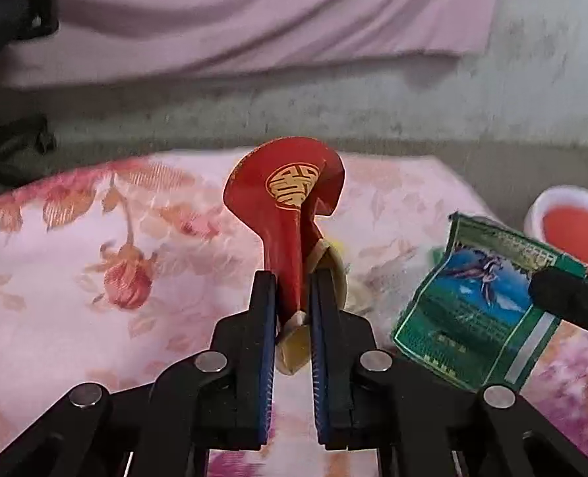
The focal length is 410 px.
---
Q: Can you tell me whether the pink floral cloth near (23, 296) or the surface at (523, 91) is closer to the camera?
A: the pink floral cloth near (23, 296)
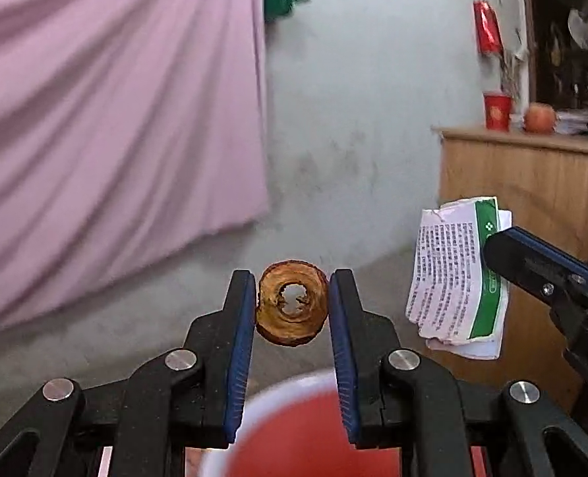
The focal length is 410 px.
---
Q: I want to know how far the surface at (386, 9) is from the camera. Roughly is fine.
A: 1575 millimeters
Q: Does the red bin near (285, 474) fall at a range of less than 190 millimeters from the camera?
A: no
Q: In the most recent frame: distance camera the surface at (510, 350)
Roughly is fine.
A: 705 millimeters
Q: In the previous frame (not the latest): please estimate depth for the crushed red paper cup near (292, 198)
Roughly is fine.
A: 123 millimeters
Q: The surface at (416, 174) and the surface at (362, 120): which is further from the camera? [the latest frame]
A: the surface at (416, 174)
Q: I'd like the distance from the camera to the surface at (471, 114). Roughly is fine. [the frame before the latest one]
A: 1408 millimeters
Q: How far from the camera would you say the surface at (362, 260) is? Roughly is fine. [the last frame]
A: 1826 millimeters
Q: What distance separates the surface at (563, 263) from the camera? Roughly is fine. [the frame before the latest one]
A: 143 millimeters
